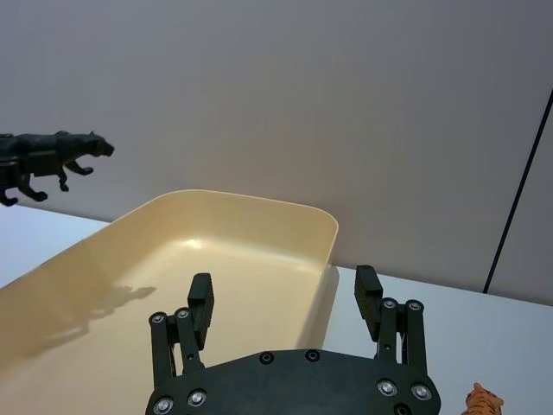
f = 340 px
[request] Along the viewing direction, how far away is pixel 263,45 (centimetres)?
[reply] 37.1 centimetres
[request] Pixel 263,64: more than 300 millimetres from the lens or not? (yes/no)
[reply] Yes
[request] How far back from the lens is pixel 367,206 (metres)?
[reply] 0.424 metres
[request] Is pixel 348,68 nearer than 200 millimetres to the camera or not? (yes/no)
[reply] No
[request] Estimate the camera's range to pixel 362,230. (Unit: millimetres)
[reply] 441 millimetres
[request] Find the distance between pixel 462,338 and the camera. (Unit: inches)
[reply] 14.0 inches
